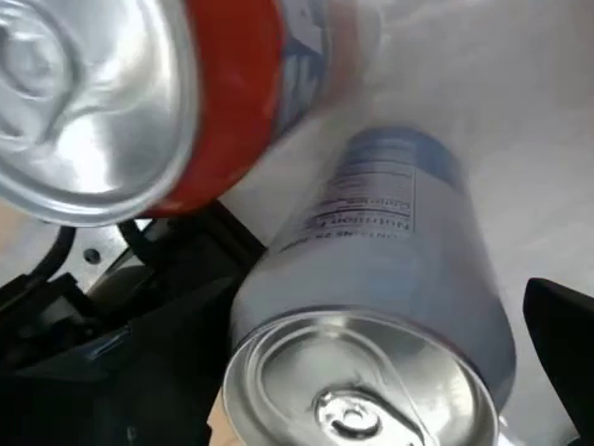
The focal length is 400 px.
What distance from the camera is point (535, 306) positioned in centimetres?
9.2

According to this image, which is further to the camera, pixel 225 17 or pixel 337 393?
pixel 337 393

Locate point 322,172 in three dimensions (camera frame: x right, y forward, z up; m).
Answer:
(0.013, 0.195, 0.024)

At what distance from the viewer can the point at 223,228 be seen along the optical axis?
211mm

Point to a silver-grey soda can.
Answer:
(392, 249)

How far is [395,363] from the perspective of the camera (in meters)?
0.080

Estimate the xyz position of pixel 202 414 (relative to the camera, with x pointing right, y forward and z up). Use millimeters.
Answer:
(-20, 88, -41)

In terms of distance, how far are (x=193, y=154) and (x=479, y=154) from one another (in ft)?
0.476

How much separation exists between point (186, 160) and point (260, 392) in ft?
0.189

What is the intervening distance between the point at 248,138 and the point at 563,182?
0.157 meters

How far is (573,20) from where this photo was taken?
5.55 inches

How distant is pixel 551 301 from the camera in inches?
3.36

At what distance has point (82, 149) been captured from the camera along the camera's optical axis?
0.228ft

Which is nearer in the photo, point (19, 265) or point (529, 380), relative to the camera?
point (529, 380)

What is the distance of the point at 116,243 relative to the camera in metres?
0.215

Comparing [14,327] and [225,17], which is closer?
[225,17]

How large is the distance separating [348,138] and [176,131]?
131mm

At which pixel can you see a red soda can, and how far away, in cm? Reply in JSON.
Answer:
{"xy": [233, 113], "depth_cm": 6.8}

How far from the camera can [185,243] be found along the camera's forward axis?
0.198m
